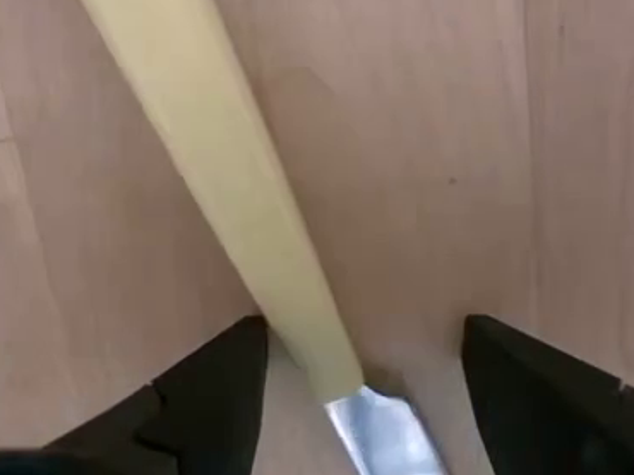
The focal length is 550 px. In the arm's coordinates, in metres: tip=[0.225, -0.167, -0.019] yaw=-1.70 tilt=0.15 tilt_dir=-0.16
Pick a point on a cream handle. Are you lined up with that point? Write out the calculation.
Cream handle: pixel (213, 136)
Going straight down, the gripper lands at: (363, 334)
Error right in the picture ≈ -0.026 m
Error up in the picture ≈ 0.039 m
Picture right, in the arm's axes = (cos(yaw), sin(yaw)) = (cos(-1.70), sin(-1.70)) = (-0.129, -0.992)
Picture up, in the arm's axes = (-sin(yaw), cos(yaw)) = (0.992, -0.129)
Move = error right * picture right + error up * picture up = -0.026 * (-0.129, -0.992) + 0.039 * (0.992, -0.129) = (0.042, 0.021) m
Goal = tip + move = (0.225, -0.167) + (0.042, 0.021) = (0.267, -0.146) m
Distance to move = sqrt(0.042^2 + 0.021^2) = 0.047 m
Lined up (within 0.02 m)? 0.047 >= 0.02, so no
